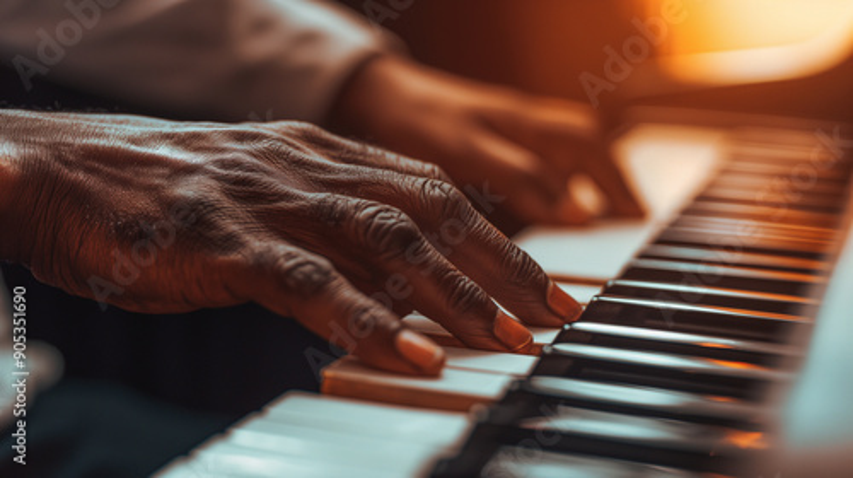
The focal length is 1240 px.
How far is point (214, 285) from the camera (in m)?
0.409
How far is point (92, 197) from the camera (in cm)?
43.5
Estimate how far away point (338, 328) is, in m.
0.384
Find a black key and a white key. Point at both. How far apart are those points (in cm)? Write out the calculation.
Black key: at (625, 403), depth ≈ 36.6 cm
White key: at (415, 388), depth ≈ 36.8 cm
Offset in the image plane ≈ 6.2 cm
Depth offset = 36.8 - 36.6 = 0.2 cm
Distance = sqrt(offset in the image plane^2 + depth offset^2) = sqrt(6.2^2 + 0.2^2) = 6.2 cm
